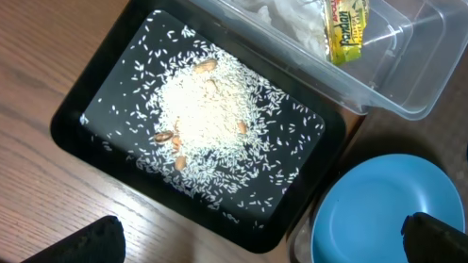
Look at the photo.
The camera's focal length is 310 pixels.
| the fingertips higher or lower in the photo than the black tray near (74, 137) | lower |
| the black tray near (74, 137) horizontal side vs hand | left |
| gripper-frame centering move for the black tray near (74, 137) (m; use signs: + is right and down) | [-0.207, 0.089] |
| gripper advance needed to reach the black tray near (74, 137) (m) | 0.223 |
